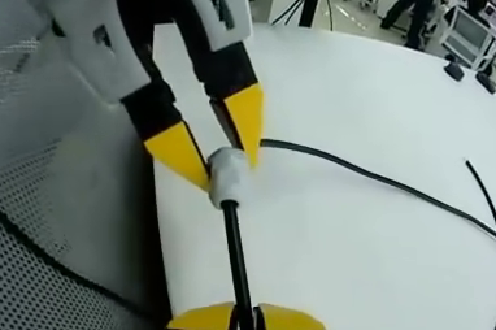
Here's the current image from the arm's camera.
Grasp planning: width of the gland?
1.8 centimetres.
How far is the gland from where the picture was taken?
13.0 centimetres.
